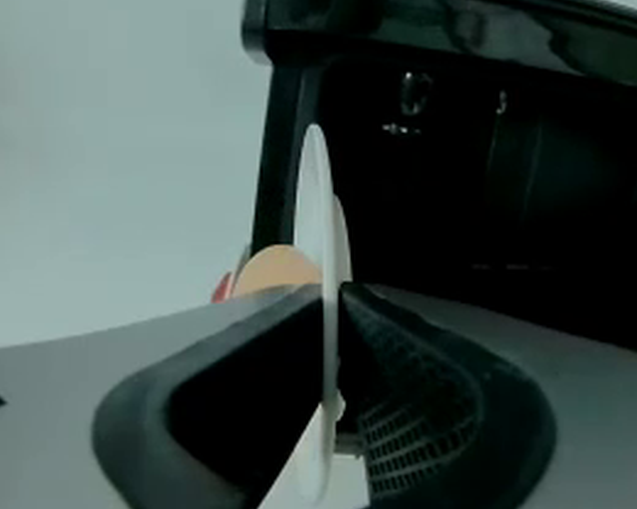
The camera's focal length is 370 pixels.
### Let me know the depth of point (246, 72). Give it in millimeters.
Around 844 mm.

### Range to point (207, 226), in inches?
Around 38.1 in.

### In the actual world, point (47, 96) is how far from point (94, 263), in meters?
Around 0.547 m.

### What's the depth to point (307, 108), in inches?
Around 8.8 in.

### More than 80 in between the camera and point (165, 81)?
Nope.

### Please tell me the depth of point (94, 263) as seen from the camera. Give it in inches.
Around 34.2 in.

